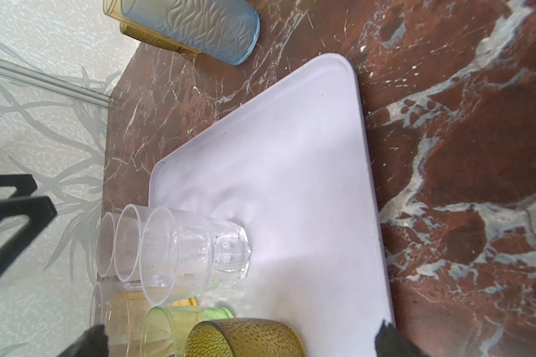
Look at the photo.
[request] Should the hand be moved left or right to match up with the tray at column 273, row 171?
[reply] Right
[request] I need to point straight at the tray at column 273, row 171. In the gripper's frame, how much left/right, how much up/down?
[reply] 3.9 cm to the right and 2.6 cm down
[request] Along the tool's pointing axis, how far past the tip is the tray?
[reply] 19.0 cm
